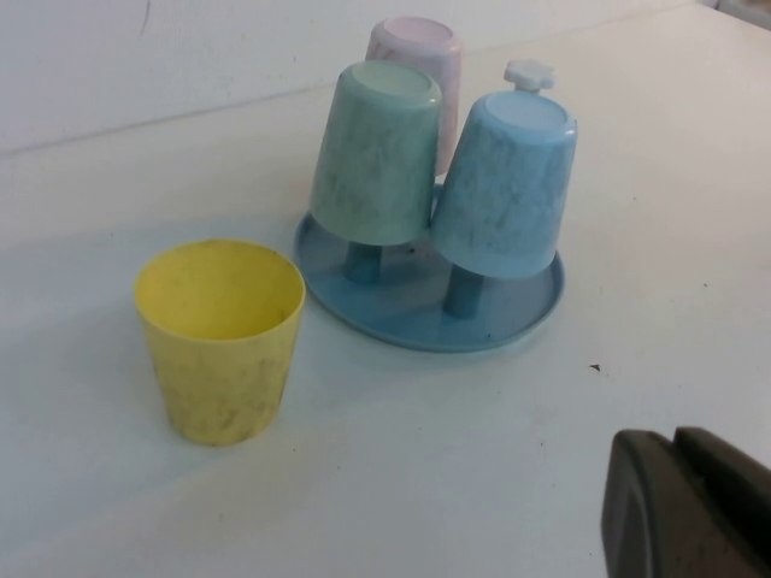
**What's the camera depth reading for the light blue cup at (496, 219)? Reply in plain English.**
That's 16 inches.

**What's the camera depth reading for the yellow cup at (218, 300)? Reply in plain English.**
That's 15 inches.

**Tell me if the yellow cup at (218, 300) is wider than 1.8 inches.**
Yes

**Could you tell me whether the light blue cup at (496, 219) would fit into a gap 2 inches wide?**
No

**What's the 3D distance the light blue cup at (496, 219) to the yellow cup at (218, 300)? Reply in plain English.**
roughly 6 inches

